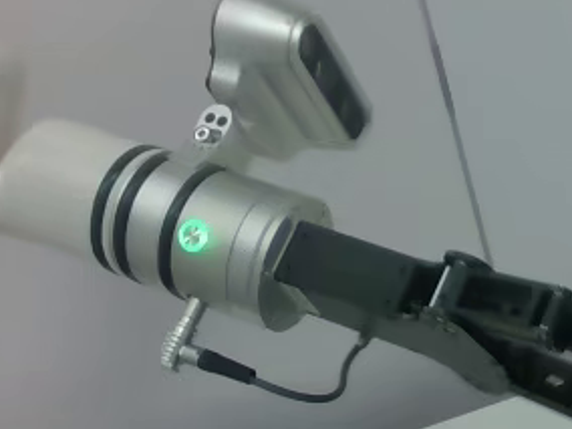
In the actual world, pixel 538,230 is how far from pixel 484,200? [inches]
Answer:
Straight-line distance, pixel 538,230 to pixel 484,200: 1.8 inches.
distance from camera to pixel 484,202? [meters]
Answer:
The camera is separated from pixel 484,202 by 0.827 meters.
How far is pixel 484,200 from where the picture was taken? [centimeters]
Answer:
The estimated depth of pixel 484,200 from the camera is 82.7 centimeters.
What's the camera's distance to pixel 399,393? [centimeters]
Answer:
Relative to the camera, pixel 399,393 sits at a depth of 85.4 centimeters.
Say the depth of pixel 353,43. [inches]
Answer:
Pixel 353,43 appears at a camera distance of 31.5 inches.
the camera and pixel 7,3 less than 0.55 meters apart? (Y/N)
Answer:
N.
